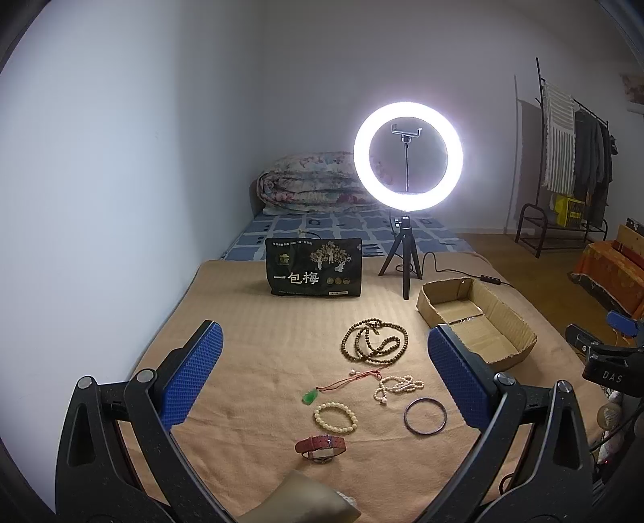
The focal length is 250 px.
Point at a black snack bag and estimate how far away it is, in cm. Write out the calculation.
Position in the image: (300, 266)
Endpoints: (266, 266), (361, 267)
Apparent span = sqrt((361 - 266)^2 + (267 - 266)^2) = 95 px
True span: about 23.2 cm
Depth = focal length * true span / apparent span = 250 * 23.2 / 95 = 61.1 cm
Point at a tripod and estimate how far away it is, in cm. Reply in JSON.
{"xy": [410, 253], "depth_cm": 59.8}
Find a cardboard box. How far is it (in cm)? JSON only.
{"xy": [490, 329], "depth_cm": 43.8}
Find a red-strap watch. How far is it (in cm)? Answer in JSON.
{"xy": [318, 443], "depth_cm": 23.2}
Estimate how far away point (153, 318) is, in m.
0.461
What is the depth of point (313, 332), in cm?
49.0
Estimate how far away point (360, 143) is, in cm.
51.1
